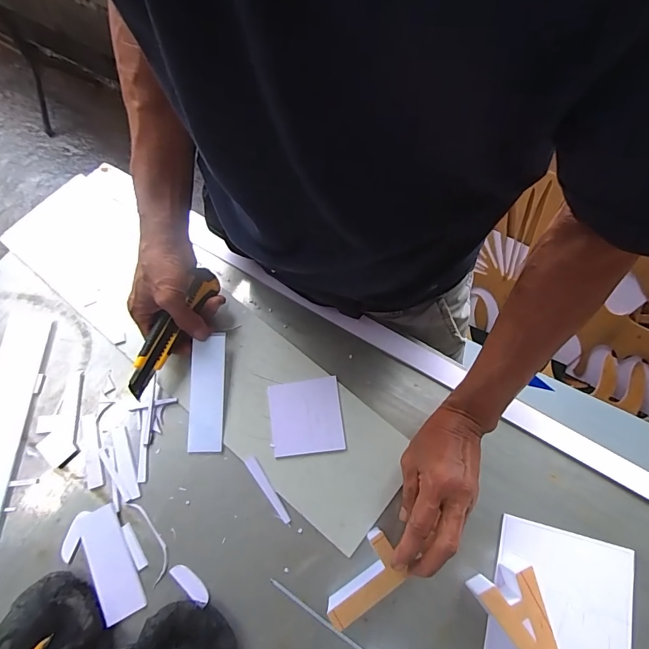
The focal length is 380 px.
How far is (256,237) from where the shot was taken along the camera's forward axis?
36.3 cm

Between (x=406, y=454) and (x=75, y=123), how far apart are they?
193.5cm

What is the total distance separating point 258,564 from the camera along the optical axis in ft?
1.300

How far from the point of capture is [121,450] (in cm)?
43.8

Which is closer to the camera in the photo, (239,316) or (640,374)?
(239,316)

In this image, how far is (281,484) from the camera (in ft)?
1.374

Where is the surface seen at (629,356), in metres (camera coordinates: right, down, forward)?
(0.887, 0.096, 1.070)

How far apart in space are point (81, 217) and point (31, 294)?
0.122 m

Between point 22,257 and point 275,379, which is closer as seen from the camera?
point 275,379

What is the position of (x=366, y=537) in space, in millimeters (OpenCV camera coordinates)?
(46, 228, 396)

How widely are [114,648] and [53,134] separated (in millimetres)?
1916

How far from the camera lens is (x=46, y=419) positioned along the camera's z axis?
0.458 meters

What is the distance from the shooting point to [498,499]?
0.413 m

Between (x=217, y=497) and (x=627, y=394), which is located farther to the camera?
(x=627, y=394)

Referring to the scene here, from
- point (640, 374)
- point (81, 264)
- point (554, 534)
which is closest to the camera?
point (554, 534)

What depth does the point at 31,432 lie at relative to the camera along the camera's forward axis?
0.451 metres

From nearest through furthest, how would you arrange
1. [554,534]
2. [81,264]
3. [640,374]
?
[554,534]
[81,264]
[640,374]

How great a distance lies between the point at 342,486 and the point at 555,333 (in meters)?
0.266

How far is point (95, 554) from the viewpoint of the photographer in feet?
1.312

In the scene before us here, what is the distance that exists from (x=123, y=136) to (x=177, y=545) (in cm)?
181.6

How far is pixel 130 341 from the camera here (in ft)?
1.593

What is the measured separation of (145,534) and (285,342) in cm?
25.7

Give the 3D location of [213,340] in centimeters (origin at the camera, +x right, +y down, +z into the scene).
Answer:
(-13.1, 2.1, 46.0)
